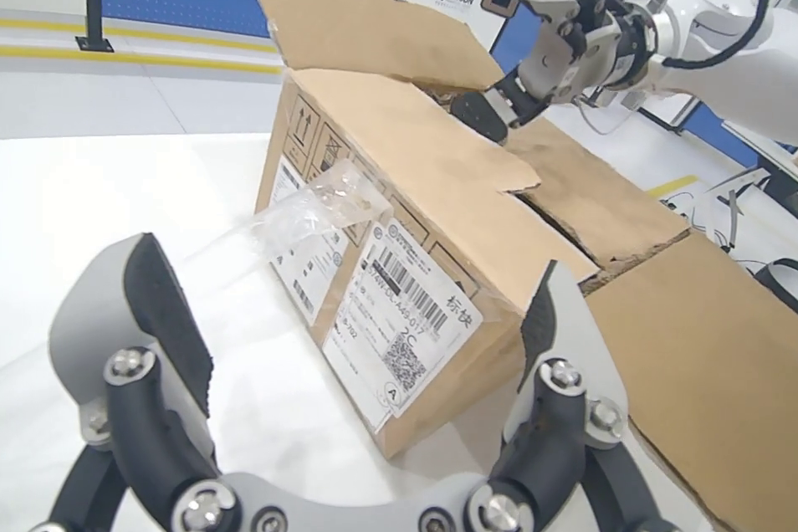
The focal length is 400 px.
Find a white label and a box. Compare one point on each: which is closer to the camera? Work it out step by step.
White label: at (405, 318), depth ≈ 23.2 cm
Box: at (709, 355), depth ≈ 19.9 cm
Comparison: 19.9 < 23.2
Closer to the camera: box
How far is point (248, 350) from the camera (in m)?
0.299
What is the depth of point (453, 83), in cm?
39.7
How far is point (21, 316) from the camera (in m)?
0.260
